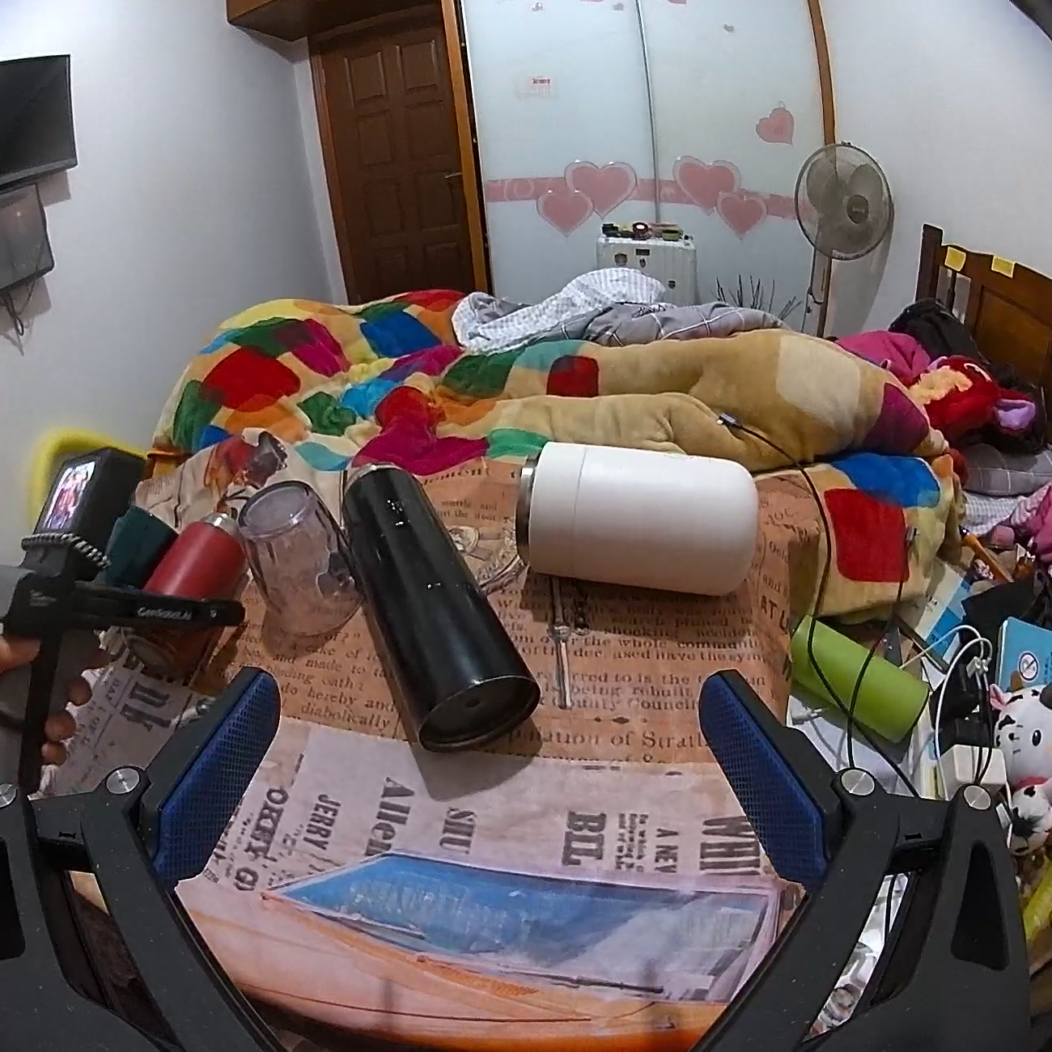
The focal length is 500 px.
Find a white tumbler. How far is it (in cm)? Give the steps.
Position in the image: (601, 513)
Edges: (628, 584), (645, 451)
Size in pixels = √((645 − 628)² + (584 − 451)²) = 134 px
True size ≈ 7.9 cm
Depth = focal length × true size / size in pixels = 500 × 7.9 / 134 = 29.5 cm
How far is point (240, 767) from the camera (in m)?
0.089
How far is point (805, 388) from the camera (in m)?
0.512
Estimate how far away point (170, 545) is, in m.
0.352
